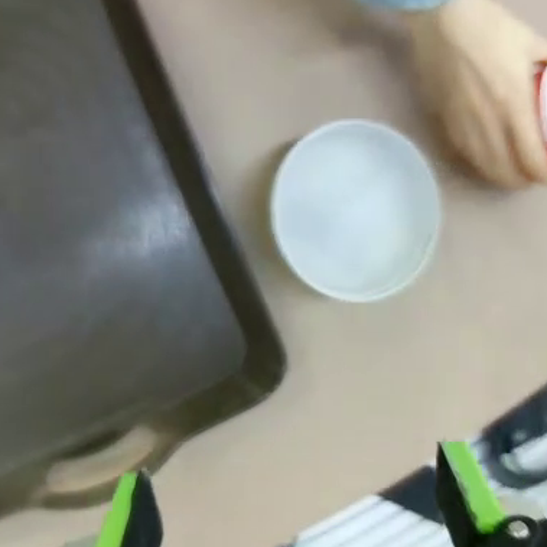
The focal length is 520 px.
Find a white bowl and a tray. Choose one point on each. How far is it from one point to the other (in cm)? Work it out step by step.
White bowl: pixel (355, 202), depth ≈ 33.6 cm
Tray: pixel (38, 308), depth ≈ 30.9 cm
Offset across the image ≈ 21.3 cm
Depth offset = 33.6 - 30.9 = 2.7 cm
Straight-line distance = sqrt(offset across the image^2 + depth offset^2) = sqrt(21.3^2 + 2.7^2) = 21.5 cm
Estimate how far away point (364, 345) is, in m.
0.370
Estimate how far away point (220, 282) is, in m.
0.337
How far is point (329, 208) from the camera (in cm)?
33.6
